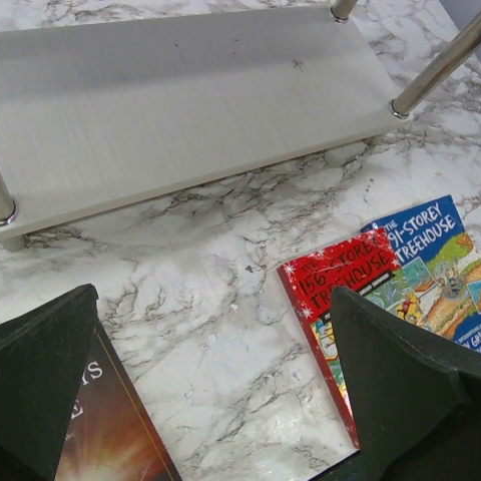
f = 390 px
If a divider were set up midway between the red book at [362, 263] and the Dahl book at [112, 441], which compartment would the red book at [362, 263] end up in, from the camera's view: left or right?

right

Suppose the red book at [362, 263] gets towed away from the blue book at [446, 286]. Which side of the red book at [362, 263] is at the front, right or left?

left

Sorting items by how far they are from the camera, closest first, does the blue book at [446, 286] come after the Dahl book at [112, 441]?

yes

To widen the gap between the blue book at [446, 286] and the Dahl book at [112, 441] by nudging only the Dahl book at [112, 441], which side of the Dahl book at [112, 441] do you touch, left or right, in the camera's view?

right

